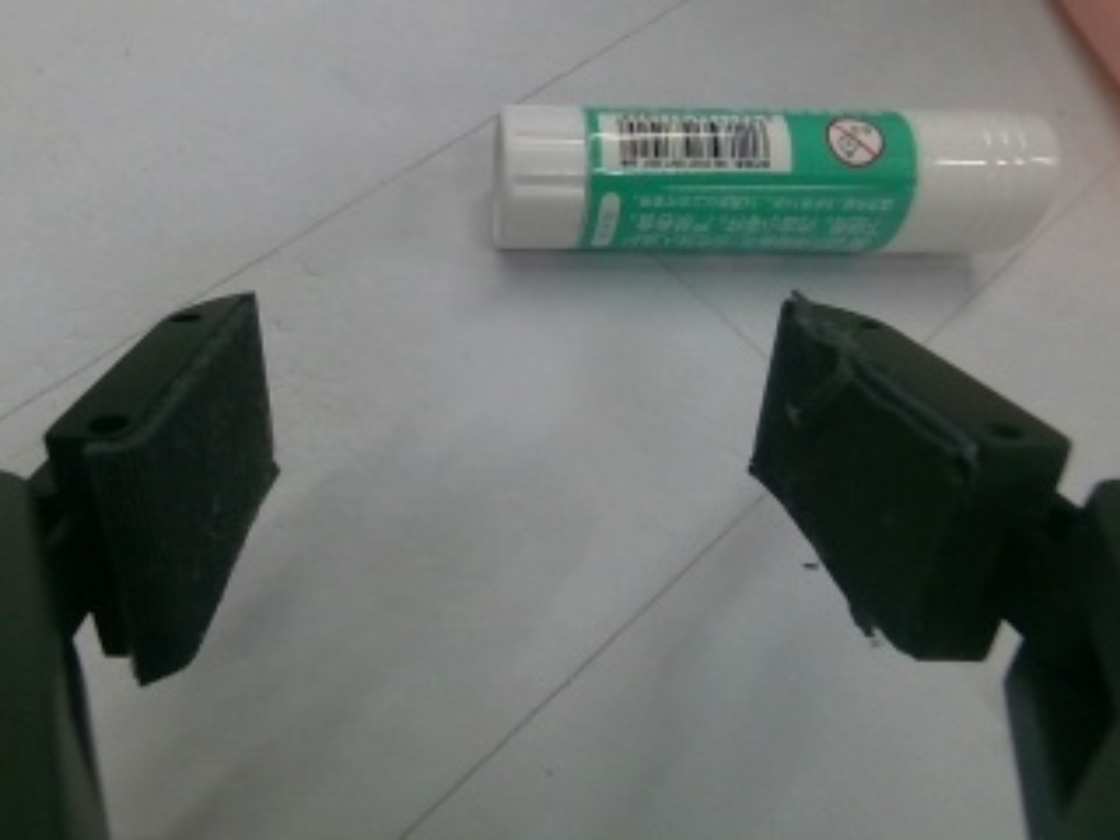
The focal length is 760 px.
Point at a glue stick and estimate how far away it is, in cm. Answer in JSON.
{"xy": [621, 180], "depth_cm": 12.7}
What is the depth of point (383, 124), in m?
0.159
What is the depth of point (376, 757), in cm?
11.1
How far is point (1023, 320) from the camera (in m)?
0.146
